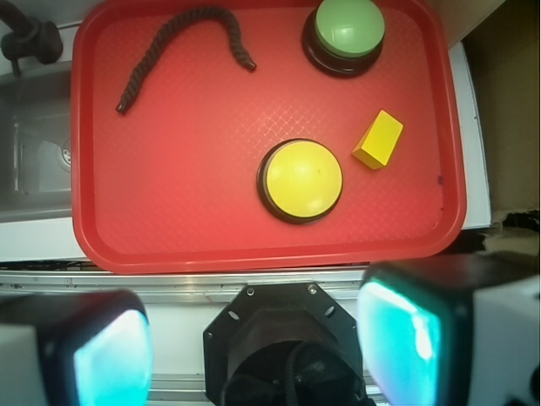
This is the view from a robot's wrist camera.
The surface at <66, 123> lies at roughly 29.0 centimeters from the camera.
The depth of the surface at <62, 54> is 29.3 centimeters.
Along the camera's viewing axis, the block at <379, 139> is 27.7 centimeters out.
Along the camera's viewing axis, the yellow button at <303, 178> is 26.2 centimeters out.
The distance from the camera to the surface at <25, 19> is 25.3 centimeters.
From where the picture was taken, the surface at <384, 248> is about 28.4 centimeters away.
